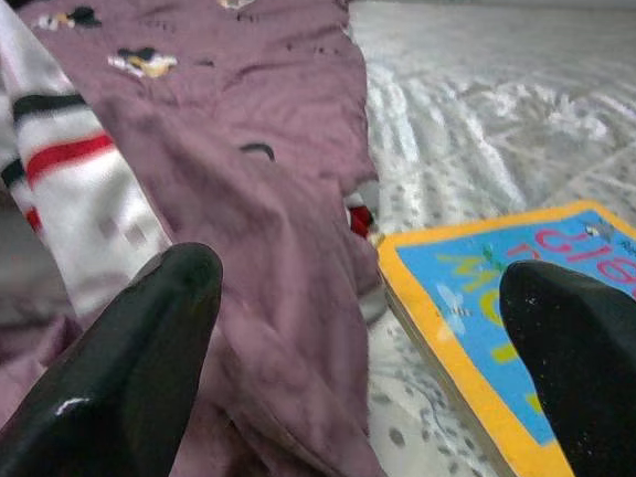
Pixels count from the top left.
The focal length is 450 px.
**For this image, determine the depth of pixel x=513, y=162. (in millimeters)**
405 millimeters

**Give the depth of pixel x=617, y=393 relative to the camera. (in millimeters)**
62 millimeters

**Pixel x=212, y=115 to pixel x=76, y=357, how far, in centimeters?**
39.4 centimeters

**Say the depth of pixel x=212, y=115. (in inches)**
16.8 inches

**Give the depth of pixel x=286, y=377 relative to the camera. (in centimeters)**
13.0 centimeters

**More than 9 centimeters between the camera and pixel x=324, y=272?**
yes

